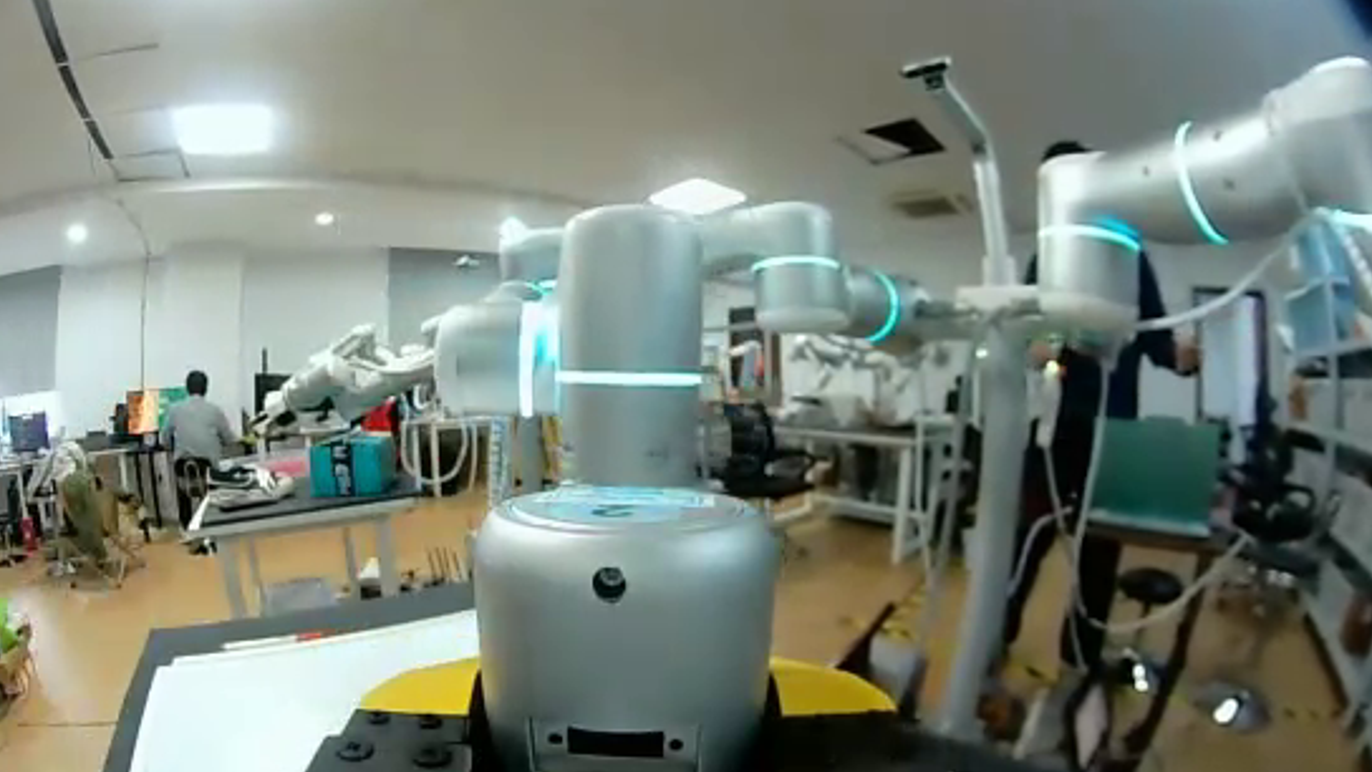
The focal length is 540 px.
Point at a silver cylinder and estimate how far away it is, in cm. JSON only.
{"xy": [631, 258], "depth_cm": 32.0}
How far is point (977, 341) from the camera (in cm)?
84.6
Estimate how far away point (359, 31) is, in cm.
160.4
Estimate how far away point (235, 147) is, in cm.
224.5
